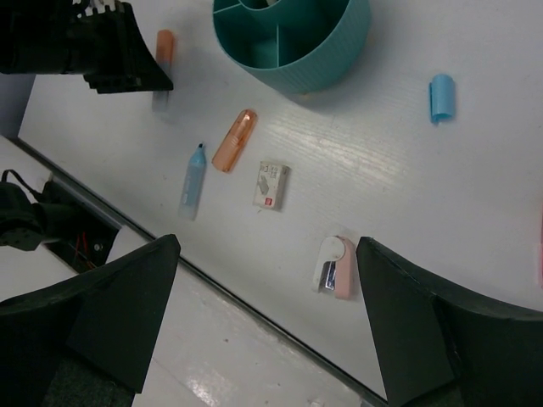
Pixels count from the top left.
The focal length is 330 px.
Q1. Distance of the light-blue marker from the gripper fingertips? (in cm)
A1. 32.2 centimeters

Q2. The blue cap at 442,92 — how far ahead of the fingertips along the approach axis? (in cm)
A2. 20.1 centimeters

Q3. Do we move right or left to line up with the blue cap at 442,92?
A3. Right

